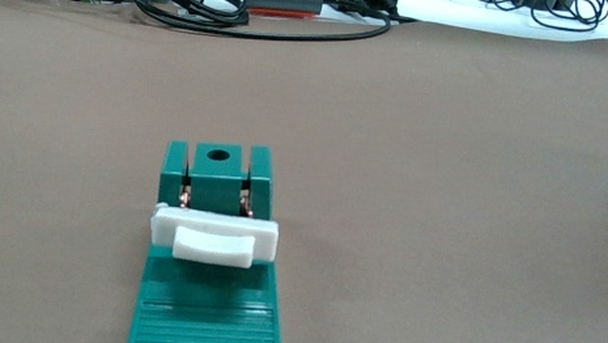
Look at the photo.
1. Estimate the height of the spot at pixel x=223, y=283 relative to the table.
3.0 cm.
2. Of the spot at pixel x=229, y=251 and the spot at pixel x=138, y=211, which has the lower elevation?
The spot at pixel x=138, y=211.
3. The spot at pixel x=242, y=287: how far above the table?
3.1 cm.
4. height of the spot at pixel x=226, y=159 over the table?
4.8 cm.
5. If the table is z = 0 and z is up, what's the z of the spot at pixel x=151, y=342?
2.9 cm.
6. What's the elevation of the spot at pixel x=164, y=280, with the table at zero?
3.0 cm.
